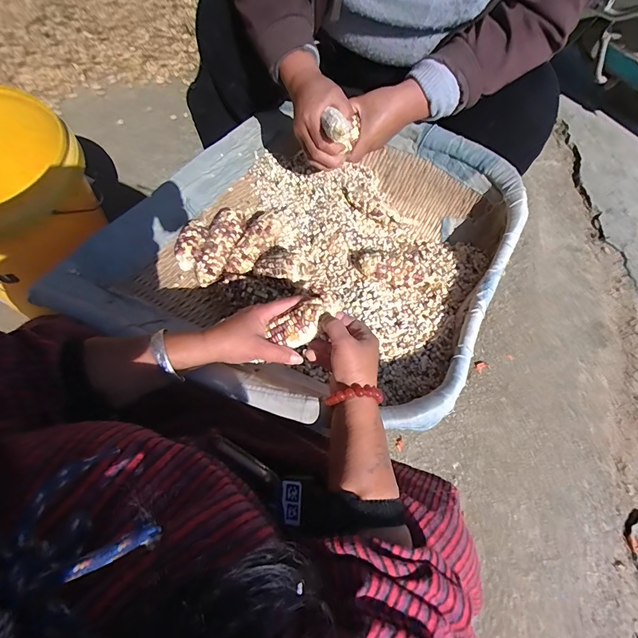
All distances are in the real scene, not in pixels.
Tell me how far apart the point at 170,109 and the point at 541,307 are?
1341 mm

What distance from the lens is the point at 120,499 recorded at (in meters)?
0.22

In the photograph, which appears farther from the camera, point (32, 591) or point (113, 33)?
point (113, 33)

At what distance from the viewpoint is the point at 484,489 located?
836 mm

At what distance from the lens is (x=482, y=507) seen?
2.688 feet

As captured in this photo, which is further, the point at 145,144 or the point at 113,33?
the point at 113,33

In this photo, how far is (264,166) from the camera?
2.541 ft

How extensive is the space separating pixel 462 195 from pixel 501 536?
28.18 inches

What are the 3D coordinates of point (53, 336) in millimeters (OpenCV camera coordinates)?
(-257, 16, 355)

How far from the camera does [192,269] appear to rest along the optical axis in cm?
62.0

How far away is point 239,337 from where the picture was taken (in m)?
0.41

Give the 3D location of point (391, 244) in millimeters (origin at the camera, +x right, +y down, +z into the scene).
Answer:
(133, -136, 672)

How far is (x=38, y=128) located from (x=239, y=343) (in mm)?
665

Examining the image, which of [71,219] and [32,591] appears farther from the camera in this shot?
[71,219]

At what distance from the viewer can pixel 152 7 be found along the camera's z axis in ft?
4.53

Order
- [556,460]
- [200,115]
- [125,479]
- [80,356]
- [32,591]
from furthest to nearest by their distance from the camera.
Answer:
[200,115]
[556,460]
[80,356]
[125,479]
[32,591]

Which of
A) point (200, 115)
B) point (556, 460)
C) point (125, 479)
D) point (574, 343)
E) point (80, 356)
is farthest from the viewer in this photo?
point (200, 115)

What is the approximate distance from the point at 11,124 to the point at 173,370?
636 millimetres

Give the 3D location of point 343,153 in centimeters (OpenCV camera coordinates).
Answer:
(4.2, -27.9, 61.8)

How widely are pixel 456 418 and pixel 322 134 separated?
2.237ft

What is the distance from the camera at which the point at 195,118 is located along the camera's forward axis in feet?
4.03

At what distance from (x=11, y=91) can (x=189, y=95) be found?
724mm

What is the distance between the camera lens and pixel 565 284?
44.46 inches
